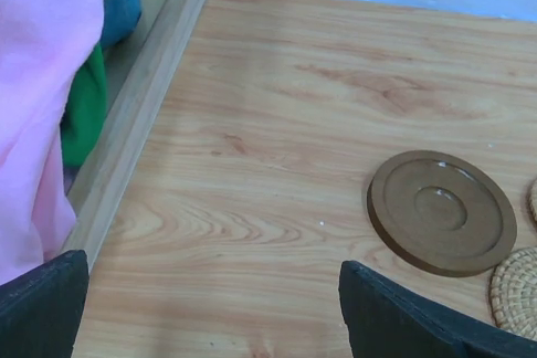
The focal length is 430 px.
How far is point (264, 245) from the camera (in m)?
0.312
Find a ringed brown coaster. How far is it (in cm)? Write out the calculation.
Location: (440, 213)
Opposite edges: (372, 179), (511, 249)
Span in pixels = sqrt((511 - 372)**2 + (249 - 179)**2) = 156 px
True span ~ 10.9 cm
Distance = focal length * true span / span in pixels = 430 * 10.9 / 156 = 30.0 cm
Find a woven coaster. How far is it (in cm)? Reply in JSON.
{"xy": [525, 285], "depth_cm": 29.8}
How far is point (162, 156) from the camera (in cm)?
35.3
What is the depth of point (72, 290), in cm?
13.4
